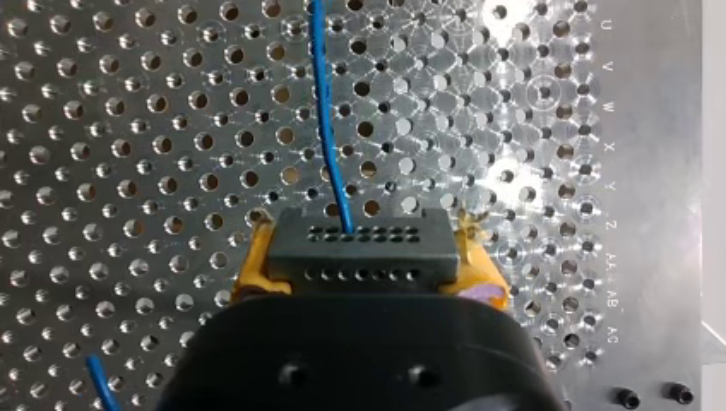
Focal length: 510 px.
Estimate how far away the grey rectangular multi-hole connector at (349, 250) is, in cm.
11.2
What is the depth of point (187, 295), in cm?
26.4
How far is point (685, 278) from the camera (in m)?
0.273
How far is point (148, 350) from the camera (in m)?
0.267
